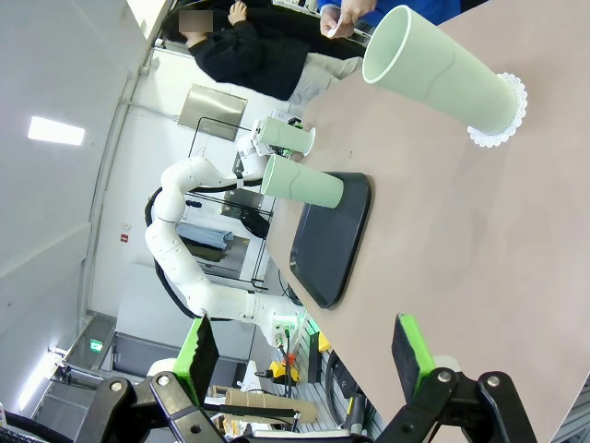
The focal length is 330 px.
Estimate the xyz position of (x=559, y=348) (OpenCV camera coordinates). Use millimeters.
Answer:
(209, 93, 198)

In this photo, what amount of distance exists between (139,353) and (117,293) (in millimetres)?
1004

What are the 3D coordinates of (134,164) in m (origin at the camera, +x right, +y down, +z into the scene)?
(-2.123, -0.871, 3.911)

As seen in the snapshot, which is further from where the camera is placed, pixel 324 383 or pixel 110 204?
pixel 110 204

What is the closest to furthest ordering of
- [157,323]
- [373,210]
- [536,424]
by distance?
[536,424], [373,210], [157,323]

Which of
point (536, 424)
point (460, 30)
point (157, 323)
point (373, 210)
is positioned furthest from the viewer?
point (157, 323)

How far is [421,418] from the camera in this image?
0.073 meters

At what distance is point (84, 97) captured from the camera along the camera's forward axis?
8.315ft

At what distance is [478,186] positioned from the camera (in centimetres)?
33.4

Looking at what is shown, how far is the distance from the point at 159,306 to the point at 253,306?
12.276ft

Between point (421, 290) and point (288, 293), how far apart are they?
2.846ft

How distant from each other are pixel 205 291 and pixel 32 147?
2.208m

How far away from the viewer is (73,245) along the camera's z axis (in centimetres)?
323.7

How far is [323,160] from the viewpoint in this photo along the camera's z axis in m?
0.870

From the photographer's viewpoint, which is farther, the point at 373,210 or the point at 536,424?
the point at 373,210

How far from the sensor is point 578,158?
213 mm

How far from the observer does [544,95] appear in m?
0.254

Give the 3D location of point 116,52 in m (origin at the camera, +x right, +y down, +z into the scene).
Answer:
(-1.902, -1.881, 2.778)

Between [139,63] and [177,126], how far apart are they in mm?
997

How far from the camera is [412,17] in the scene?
23.3cm

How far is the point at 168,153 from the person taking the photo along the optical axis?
13.166 feet

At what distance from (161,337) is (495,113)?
4.856 m
